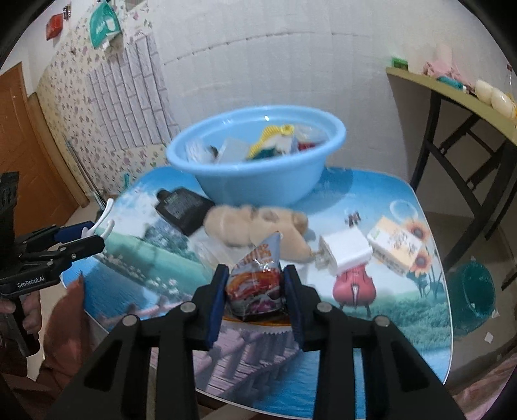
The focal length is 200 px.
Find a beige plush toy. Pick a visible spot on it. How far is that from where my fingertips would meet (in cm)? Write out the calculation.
Where the fingertips would meet: pixel (258, 272), depth ~ 12.9 cm
Beige plush toy: pixel (245, 226), depth ~ 19.6 cm
Ahead = object depth - fingertip depth = 19.6 - 12.9 = 6.7 cm
Right of the fingertips ~ -1.3 cm
Down from the fingertips ~ -2.8 cm
Total distance = sqrt(ahead**2 + right**2 + down**2) = sqrt(6.7**2 + (-1.3)**2 + (-2.8)**2) = 7.4 cm
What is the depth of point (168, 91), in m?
0.694
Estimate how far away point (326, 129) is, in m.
0.270
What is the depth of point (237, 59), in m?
0.559
